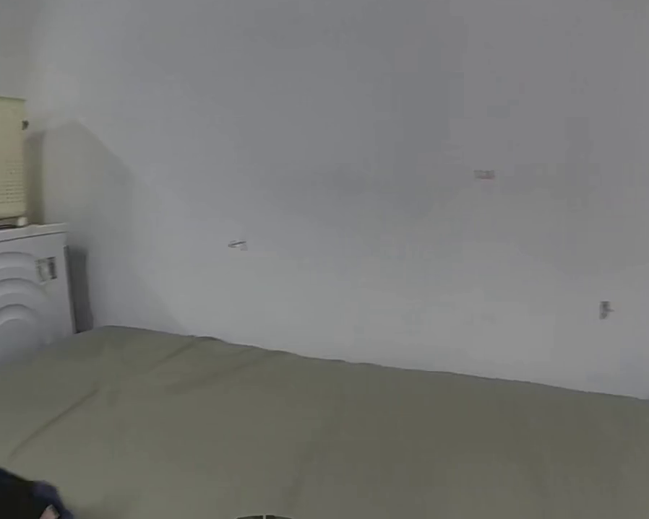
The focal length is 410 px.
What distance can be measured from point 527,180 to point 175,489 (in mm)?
957

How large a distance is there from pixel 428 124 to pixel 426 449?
74.3cm

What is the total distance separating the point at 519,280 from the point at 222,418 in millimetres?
746

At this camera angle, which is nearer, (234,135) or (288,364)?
(288,364)

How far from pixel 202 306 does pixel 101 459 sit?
74.2cm

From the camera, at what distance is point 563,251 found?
0.900m

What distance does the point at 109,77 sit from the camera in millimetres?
1235

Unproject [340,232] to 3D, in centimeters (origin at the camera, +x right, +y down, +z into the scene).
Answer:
(4.0, -6.9, 105.5)

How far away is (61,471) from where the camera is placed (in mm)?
419

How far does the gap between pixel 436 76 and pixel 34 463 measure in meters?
1.136

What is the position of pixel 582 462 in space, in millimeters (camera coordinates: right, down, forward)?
(416, 284, 508)

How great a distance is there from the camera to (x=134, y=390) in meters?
0.704

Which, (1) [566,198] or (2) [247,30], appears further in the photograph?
(2) [247,30]

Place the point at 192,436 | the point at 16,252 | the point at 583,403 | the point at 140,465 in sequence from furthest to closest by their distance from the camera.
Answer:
the point at 16,252 → the point at 583,403 → the point at 192,436 → the point at 140,465

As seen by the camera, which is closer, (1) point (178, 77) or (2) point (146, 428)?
(2) point (146, 428)

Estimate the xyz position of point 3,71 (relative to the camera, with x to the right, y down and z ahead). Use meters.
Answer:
(-1.415, -0.987, 1.418)

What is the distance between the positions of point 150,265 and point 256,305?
39.6 cm

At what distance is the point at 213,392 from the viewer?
2.367 ft

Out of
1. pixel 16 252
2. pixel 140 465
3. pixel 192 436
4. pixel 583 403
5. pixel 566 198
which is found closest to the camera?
pixel 140 465

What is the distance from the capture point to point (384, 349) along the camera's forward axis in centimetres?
104.0

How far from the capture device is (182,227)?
3.912ft

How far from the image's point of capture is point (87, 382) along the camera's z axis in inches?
28.32

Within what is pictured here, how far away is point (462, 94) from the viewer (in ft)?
3.089
